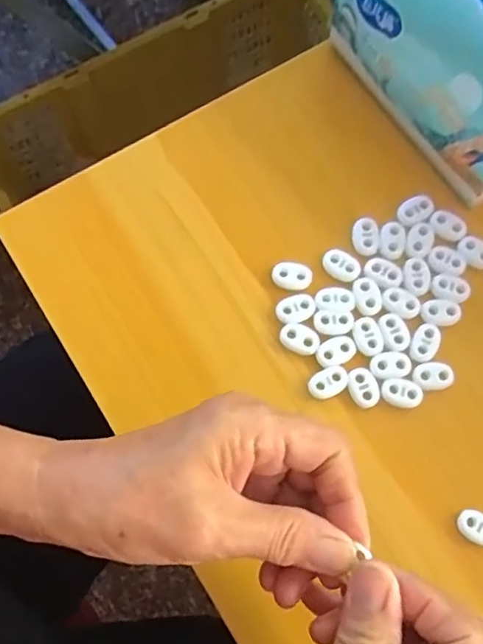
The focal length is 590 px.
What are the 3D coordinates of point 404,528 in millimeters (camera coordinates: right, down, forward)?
(86, 110, 297)

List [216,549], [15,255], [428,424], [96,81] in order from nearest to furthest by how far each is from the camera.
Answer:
[216,549], [428,424], [15,255], [96,81]

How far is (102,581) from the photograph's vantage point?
78.1 centimetres

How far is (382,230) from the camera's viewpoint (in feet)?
1.150

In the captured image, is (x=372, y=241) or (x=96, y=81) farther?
(x=96, y=81)

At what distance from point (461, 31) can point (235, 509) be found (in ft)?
0.852

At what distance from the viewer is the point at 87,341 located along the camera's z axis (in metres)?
0.354

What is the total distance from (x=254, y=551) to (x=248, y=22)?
0.736 meters

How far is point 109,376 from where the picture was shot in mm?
352

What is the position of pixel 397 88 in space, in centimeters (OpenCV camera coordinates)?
(8.9, -13.1, 35.0)

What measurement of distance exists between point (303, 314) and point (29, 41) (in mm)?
924

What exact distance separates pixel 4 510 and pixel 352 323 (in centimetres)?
20.3

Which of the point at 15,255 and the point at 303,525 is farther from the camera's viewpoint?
the point at 15,255

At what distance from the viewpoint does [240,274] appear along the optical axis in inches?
13.48

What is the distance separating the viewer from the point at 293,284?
13.48 inches

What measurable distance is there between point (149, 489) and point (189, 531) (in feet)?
0.071

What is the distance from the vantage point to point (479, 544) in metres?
0.295

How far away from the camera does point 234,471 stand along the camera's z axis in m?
0.222

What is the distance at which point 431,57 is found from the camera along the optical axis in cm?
32.7

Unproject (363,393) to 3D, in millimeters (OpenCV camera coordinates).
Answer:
(68, 40, 321)

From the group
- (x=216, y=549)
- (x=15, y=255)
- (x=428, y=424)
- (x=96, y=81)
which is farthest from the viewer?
(x=96, y=81)

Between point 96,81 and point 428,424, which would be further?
point 96,81
